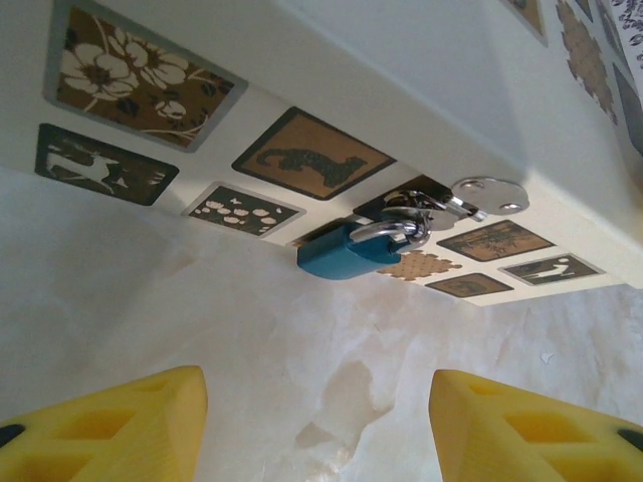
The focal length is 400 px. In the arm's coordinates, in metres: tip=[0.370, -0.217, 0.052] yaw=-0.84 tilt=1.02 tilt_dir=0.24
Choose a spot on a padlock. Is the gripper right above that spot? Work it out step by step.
Padlock: at (344, 254)
Going straight down, the gripper lands at: (247, 392)
Error right in the image ~ 0.013 m
Error up in the image ~ 0.039 m
Image right, in the arm's axes = (cos(yaw), sin(yaw)) = (cos(-0.84), sin(-0.84)) = (0.667, -0.745)
Image up, in the arm's axes = (-sin(yaw), cos(yaw)) = (0.745, 0.667)
Move = error right * image right + error up * image up = 0.013 * (0.667, -0.745) + 0.039 * (0.745, 0.667) = (0.038, 0.016) m
Goal = tip + move = (0.370, -0.217) + (0.038, 0.016) = (0.408, -0.201) m
Distance to move = sqrt(0.038**2 + 0.016**2) = 0.041 m
Lined up (within 0.02 m)? 0.041 >= 0.02, so no
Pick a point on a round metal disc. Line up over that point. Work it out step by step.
Round metal disc: at (489, 194)
Going straight down, the gripper lands at: (247, 392)
Error right in the image ~ 0.018 m
Error up in the image ~ 0.041 m
Image right, in the arm's axes = (cos(yaw), sin(yaw)) = (cos(-0.84), sin(-0.84)) = (0.667, -0.745)
Image up, in the arm's axes = (-sin(yaw), cos(yaw)) = (0.745, 0.667)
Move = error right * image right + error up * image up = 0.018 * (0.667, -0.745) + 0.041 * (0.745, 0.667) = (0.043, 0.014) m
Goal = tip + move = (0.370, -0.217) + (0.043, 0.014) = (0.413, -0.203) m
Distance to move = sqrt(0.043**2 + 0.014**2) = 0.045 m
Lined up already (within 0.02 m)? 0.045 >= 0.02, so no
